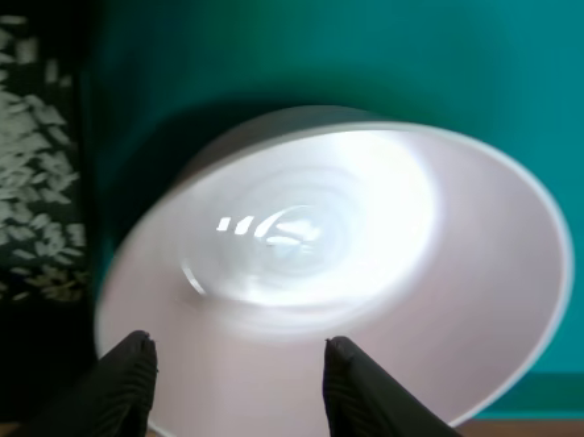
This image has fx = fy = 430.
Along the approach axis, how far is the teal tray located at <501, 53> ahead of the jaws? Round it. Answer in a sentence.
Counting only the direction the gripper points, the teal tray located at <501, 53> is ahead of the jaw tips by 0.06m.

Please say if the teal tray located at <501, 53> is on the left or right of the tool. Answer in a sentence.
The teal tray located at <501, 53> lies to the gripper's right.

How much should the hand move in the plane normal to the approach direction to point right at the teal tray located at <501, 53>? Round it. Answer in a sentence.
Aligning the claw with the teal tray located at <501, 53> in the tool frame takes 0.08m to the right and 0.06m up.

